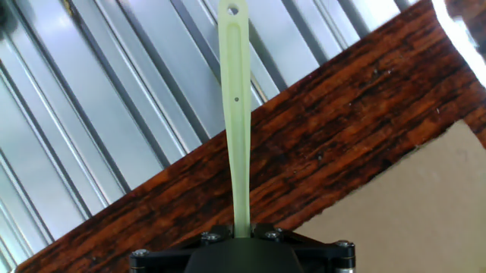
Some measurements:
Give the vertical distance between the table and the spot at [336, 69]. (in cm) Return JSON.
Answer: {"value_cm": 0.0}
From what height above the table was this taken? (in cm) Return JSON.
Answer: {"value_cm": 27.2}
